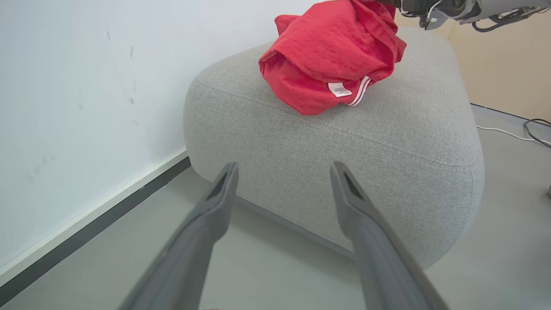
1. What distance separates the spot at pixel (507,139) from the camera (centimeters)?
97
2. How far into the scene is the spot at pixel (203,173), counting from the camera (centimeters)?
51
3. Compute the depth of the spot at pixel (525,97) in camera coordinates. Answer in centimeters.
105
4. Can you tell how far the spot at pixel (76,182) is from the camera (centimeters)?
45
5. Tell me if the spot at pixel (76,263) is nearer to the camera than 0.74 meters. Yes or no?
yes
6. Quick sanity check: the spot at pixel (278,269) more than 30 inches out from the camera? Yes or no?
no
